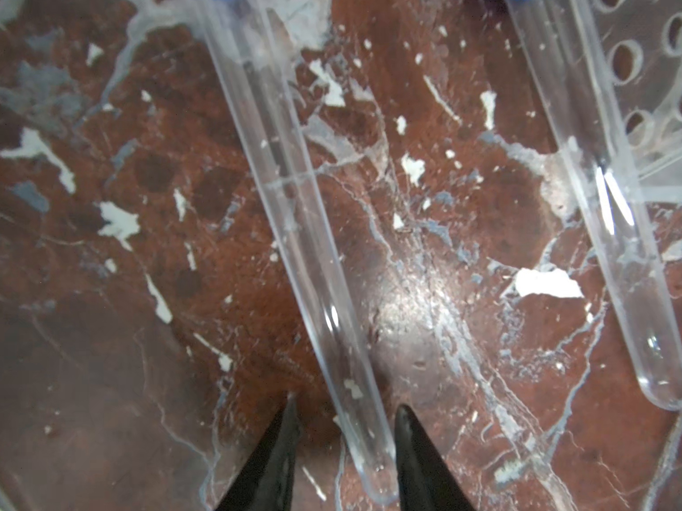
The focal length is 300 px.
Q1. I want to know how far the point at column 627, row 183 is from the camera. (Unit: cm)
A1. That's 9.7 centimeters.

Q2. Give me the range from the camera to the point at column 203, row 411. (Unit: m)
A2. About 0.094 meters from the camera.

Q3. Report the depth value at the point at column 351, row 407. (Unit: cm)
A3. Somewhere near 10.1 centimeters.

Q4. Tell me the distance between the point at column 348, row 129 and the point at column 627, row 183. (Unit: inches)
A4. They're about 3.7 inches apart.

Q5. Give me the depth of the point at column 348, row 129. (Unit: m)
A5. Maybe 0.084 meters.

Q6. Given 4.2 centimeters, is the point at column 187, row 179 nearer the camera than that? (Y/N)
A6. N

